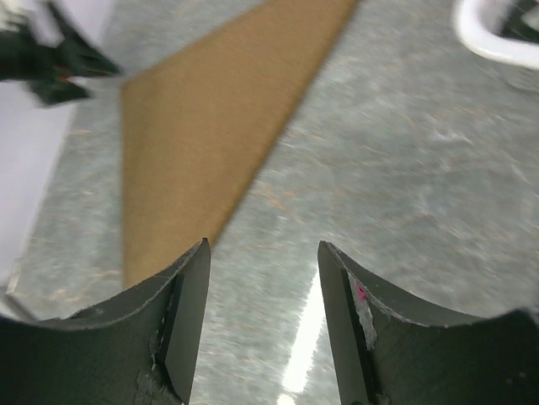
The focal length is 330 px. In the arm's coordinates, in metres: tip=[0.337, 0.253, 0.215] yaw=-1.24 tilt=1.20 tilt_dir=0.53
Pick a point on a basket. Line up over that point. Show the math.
Basket: at (477, 18)
Going straight down, the gripper lands at: (362, 275)
Gap right in the image ≈ 0.115 m
Gap up in the image ≈ 0.153 m
Image right, in the arm's axes = (cos(yaw), sin(yaw)) = (cos(-1.24), sin(-1.24)) = (0.325, -0.946)
Image up, in the arm's axes = (-sin(yaw), cos(yaw)) = (0.946, 0.325)
Move = gap right × image right + gap up × image up = 0.115 × (0.325, -0.946) + 0.153 × (0.946, 0.325) = (0.182, -0.059) m
Goal = tip + move = (0.337, 0.253) + (0.182, -0.059) = (0.519, 0.194) m
Length of the move = √(0.182² + (-0.059)²) = 0.191 m
Lined up to begin with (within 0.02 m)? 0.191 ≥ 0.02, so no
